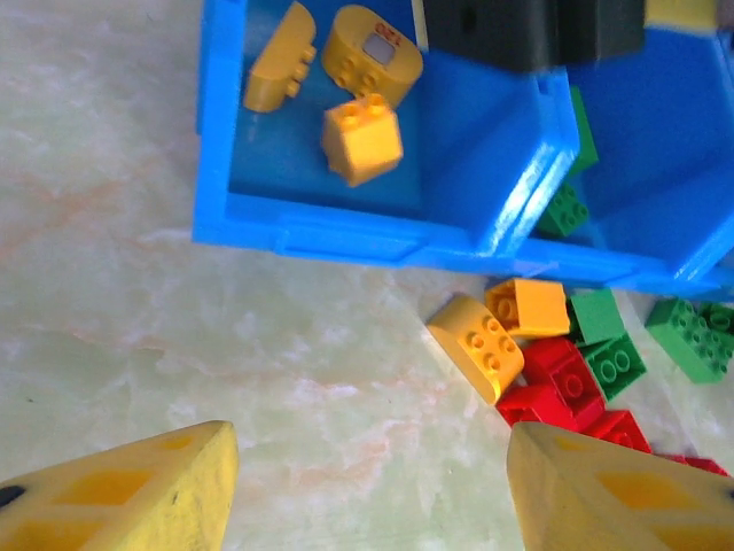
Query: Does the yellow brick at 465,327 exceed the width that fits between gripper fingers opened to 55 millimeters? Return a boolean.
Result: False
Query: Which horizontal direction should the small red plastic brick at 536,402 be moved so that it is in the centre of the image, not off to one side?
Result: Left.
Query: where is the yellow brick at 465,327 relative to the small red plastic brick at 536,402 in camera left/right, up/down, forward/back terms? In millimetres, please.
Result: Left by 39 millimeters, then up by 42 millimeters, then forward by 12 millimeters.
